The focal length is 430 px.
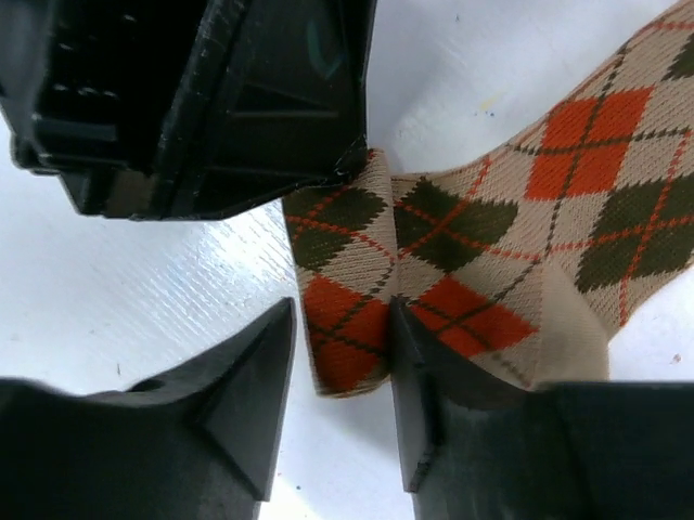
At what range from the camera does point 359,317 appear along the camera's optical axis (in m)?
0.14

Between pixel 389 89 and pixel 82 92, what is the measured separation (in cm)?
12.2

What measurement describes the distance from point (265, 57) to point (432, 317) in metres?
0.11

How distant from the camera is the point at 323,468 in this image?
0.593ft

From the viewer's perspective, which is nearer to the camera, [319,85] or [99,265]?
[319,85]

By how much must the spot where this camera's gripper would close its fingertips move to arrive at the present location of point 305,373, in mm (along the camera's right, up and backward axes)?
(-16, -29, -28)

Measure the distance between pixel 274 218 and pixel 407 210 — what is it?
53 mm

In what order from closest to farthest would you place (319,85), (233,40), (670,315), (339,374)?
(233,40) < (319,85) < (339,374) < (670,315)

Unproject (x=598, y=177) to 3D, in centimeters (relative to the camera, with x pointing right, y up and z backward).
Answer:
(8.6, 2.9, -15.0)

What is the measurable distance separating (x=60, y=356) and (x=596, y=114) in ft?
0.78

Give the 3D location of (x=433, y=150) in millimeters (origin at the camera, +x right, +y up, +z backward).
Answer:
(29, 41, -161)

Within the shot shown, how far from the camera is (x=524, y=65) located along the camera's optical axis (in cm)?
15.5

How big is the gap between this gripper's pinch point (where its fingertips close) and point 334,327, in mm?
13

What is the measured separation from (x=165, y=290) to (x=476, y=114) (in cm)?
14.4

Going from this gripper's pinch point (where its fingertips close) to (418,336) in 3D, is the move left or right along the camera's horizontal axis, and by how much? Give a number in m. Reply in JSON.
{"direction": "right", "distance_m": 0.021}

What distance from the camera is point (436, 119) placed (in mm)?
160

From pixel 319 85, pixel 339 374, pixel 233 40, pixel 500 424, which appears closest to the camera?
pixel 500 424

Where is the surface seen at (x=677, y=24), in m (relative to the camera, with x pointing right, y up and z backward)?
(0.107, 0.078, -0.141)

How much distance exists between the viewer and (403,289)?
161 millimetres

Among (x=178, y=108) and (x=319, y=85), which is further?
(x=319, y=85)

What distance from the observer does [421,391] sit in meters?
0.08

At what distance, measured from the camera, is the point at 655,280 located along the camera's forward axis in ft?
0.50

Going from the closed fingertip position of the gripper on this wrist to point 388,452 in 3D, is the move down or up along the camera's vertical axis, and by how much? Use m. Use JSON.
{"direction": "down", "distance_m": 0.063}

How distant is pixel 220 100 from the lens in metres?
0.07

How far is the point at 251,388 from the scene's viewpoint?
0.302 feet

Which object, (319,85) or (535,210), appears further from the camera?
(535,210)

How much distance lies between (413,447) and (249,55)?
0.08 meters
